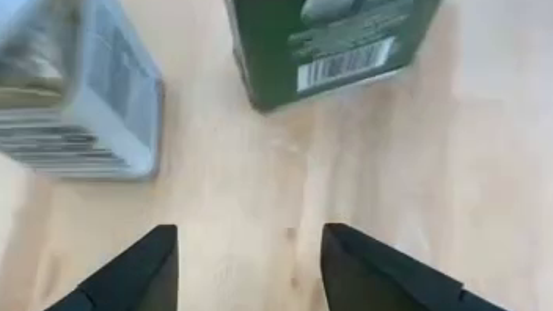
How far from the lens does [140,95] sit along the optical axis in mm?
157

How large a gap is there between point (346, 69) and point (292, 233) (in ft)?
0.180

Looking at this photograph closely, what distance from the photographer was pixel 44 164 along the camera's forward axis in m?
0.146

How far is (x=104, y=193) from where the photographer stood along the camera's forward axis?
175 mm

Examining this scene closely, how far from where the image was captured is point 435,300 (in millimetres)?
73

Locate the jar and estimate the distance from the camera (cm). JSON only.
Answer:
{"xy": [22, 49], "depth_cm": 9.5}

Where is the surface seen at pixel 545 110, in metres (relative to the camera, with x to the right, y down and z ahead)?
(0.085, -0.014, 0.179)

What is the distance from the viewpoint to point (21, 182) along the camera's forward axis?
177 millimetres

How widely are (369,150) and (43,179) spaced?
117 millimetres

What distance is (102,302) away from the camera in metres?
0.066

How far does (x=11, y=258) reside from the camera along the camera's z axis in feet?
0.555

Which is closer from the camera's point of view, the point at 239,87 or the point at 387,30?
the point at 387,30

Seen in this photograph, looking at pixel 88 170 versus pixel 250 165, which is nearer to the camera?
pixel 88 170

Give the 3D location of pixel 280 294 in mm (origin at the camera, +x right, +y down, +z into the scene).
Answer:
(1, 45, 165)

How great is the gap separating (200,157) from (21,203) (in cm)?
6.9

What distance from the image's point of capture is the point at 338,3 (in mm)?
124

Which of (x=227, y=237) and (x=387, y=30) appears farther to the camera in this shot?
(x=227, y=237)

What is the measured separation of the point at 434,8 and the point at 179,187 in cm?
9.5
